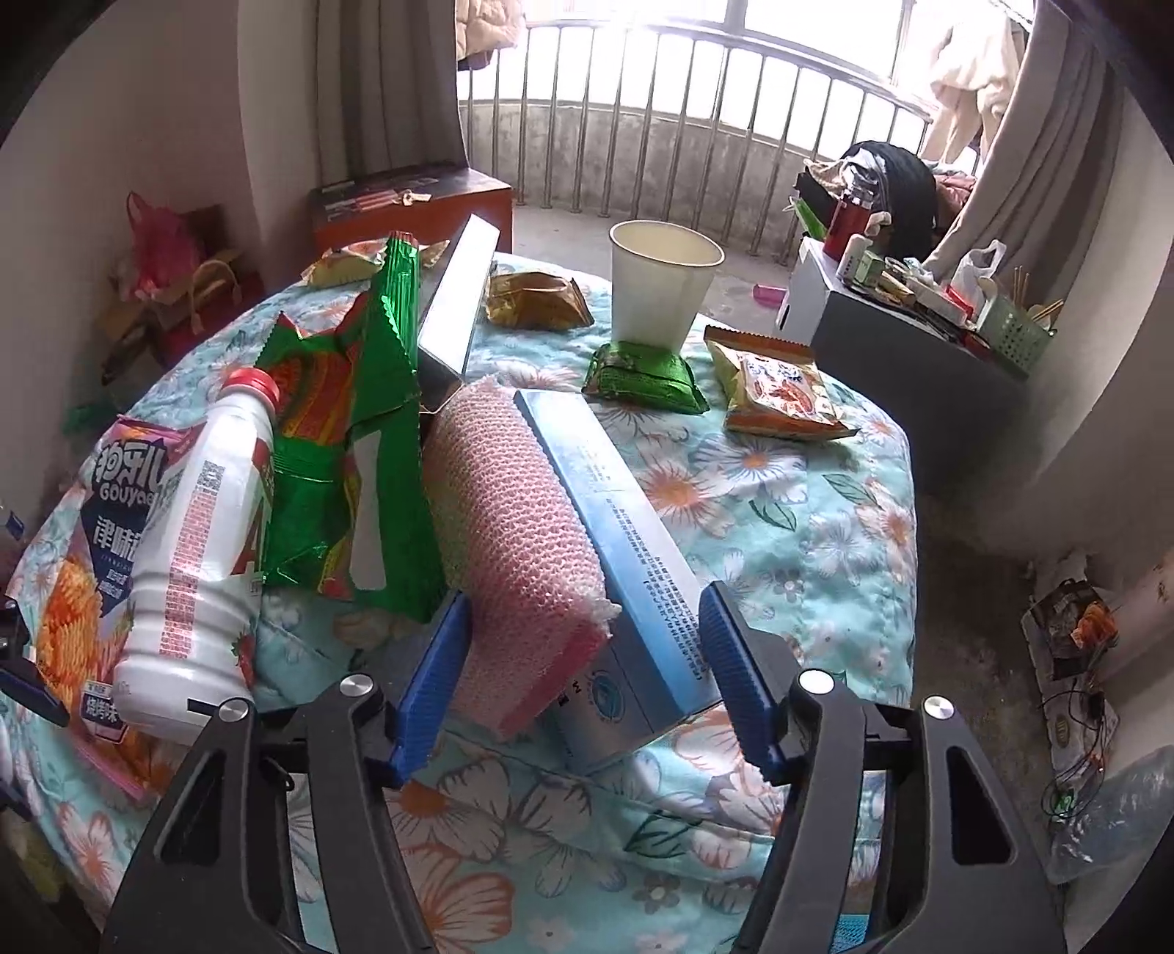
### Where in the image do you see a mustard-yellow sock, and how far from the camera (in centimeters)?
not in frame

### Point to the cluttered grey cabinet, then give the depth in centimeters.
(903,346), 71 centimetres

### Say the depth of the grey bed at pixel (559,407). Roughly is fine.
not in view

